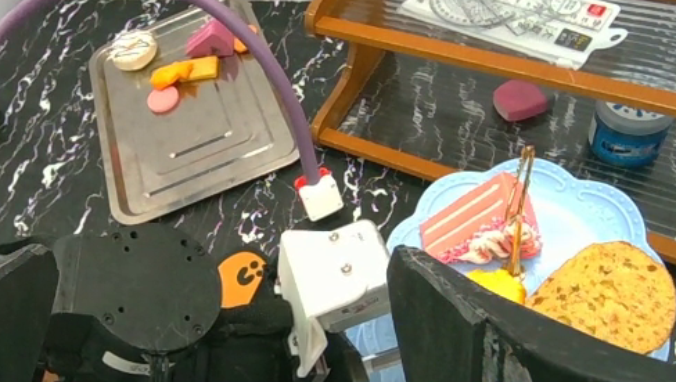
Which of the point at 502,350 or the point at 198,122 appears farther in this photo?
the point at 198,122

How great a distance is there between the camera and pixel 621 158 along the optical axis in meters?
0.622

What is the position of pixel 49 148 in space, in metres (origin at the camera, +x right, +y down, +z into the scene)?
(-0.406, -0.060, 0.797)

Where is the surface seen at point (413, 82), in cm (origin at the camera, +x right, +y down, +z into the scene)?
(9.0, -13.3, 75.5)

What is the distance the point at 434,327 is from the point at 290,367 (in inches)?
8.00

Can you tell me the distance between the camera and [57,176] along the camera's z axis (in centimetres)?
76.6

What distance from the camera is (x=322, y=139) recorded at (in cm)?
69.9

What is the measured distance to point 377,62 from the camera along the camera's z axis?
30.52 inches

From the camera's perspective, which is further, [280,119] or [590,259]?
[280,119]

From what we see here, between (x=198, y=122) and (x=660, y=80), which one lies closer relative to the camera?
(x=660, y=80)

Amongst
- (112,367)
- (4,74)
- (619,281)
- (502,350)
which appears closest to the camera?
(502,350)

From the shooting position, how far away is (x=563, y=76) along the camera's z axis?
52.3cm

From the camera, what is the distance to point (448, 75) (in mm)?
751

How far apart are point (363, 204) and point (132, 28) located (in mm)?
503

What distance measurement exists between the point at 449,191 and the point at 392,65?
1.284ft

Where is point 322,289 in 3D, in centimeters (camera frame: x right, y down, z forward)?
(-0.8, 4.5, 27.4)

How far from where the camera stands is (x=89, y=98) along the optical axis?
839mm

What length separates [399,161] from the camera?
2.170 feet

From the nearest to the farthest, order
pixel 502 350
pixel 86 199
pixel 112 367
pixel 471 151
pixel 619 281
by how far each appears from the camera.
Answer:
1. pixel 502 350
2. pixel 112 367
3. pixel 619 281
4. pixel 471 151
5. pixel 86 199

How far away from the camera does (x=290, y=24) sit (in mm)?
852

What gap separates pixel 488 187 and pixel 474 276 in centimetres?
5.8

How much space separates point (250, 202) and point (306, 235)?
0.414 metres
